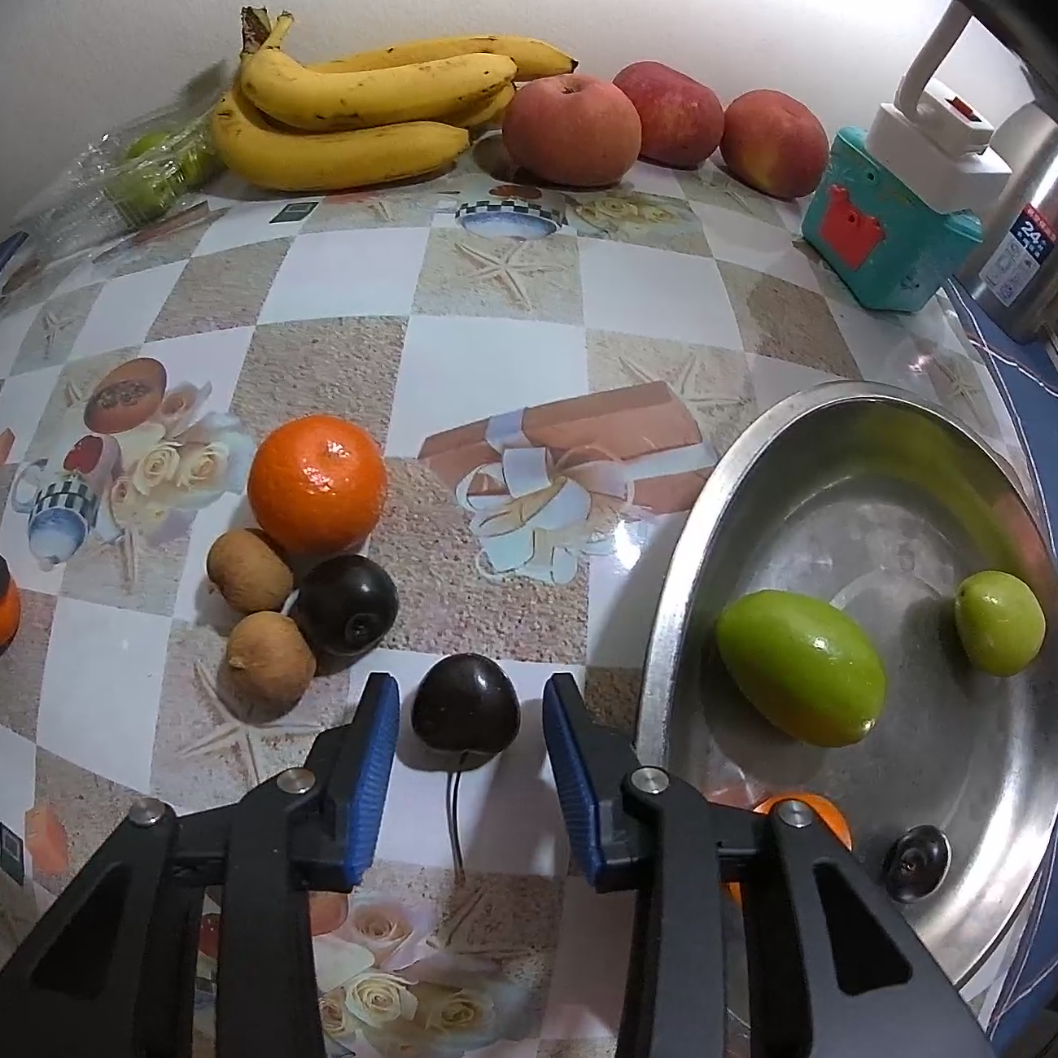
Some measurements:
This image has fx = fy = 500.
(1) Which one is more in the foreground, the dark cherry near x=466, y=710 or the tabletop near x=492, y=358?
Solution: The dark cherry
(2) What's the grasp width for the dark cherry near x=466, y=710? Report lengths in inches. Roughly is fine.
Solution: Around 1 in
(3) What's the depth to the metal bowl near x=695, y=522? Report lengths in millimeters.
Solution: Around 114 mm
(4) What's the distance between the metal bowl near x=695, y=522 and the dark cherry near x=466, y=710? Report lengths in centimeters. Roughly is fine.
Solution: Around 7 cm
